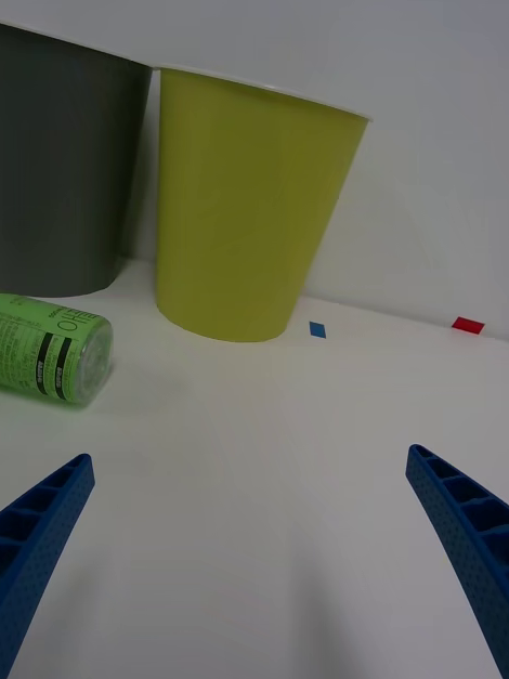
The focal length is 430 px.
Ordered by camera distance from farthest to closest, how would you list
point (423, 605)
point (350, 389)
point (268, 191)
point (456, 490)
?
1. point (350, 389)
2. point (268, 191)
3. point (423, 605)
4. point (456, 490)

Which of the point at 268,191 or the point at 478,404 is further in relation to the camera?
the point at 478,404

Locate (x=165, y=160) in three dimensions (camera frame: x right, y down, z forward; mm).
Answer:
(-81, -162, 383)

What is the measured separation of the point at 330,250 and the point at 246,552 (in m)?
0.427

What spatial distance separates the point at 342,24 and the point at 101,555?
52.7cm

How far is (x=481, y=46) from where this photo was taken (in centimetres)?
45.1

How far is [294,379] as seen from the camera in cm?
40.5

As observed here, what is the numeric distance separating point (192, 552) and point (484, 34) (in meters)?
0.561

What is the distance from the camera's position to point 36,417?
28.5 cm

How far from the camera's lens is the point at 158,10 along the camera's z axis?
17.32 inches

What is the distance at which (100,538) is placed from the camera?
8.73 inches

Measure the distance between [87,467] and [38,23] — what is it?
523 millimetres

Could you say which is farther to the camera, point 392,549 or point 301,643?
point 392,549

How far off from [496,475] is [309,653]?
230 mm

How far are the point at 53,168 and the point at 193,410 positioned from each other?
246 mm

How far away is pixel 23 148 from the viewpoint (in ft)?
1.152

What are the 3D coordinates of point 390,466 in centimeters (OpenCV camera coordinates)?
(10.4, 9.7, 32.6)

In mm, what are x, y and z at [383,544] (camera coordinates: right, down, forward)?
(80, 126, 260)

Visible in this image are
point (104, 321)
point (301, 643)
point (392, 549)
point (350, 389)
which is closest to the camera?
point (301, 643)

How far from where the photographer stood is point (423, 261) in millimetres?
579

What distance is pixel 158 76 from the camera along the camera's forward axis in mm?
460

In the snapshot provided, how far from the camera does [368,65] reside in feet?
1.512

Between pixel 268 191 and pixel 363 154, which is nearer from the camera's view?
pixel 268 191
